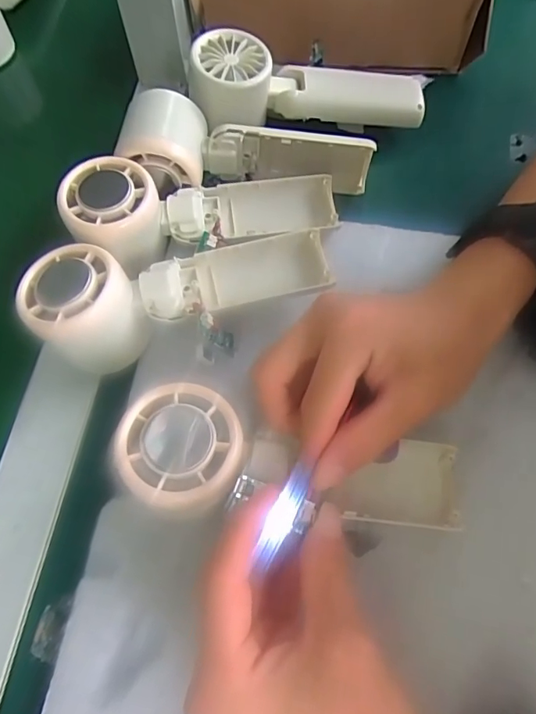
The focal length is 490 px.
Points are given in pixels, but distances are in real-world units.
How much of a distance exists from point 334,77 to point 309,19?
0.151 ft

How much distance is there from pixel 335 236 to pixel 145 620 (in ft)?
0.787

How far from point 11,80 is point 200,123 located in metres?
0.234

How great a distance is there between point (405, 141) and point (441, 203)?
61mm

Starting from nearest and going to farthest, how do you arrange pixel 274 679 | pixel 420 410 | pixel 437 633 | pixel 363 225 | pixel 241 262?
pixel 274 679, pixel 420 410, pixel 437 633, pixel 241 262, pixel 363 225

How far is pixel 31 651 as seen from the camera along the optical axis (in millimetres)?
240

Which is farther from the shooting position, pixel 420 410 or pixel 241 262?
pixel 241 262

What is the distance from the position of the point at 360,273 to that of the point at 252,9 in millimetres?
211

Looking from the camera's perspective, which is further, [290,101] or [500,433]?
[290,101]

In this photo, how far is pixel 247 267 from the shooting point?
290 millimetres

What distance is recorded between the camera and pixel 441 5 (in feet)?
1.143

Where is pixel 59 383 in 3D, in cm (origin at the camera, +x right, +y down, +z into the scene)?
(-12.1, 1.5, 28.6)

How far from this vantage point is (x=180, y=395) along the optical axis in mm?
226

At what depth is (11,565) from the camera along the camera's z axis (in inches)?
10.06

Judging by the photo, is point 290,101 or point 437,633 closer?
point 437,633

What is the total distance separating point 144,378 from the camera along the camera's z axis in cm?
28.9

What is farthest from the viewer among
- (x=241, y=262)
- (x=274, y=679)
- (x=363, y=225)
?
(x=363, y=225)

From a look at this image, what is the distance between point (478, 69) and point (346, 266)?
0.711 ft

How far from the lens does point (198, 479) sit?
0.211 metres

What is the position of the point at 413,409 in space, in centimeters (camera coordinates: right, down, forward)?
(6.4, 2.3, 21.7)

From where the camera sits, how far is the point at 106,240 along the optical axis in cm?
28.1

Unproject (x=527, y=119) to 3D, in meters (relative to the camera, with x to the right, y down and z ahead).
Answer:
(0.195, -0.178, 0.370)

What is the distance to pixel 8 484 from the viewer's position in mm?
268
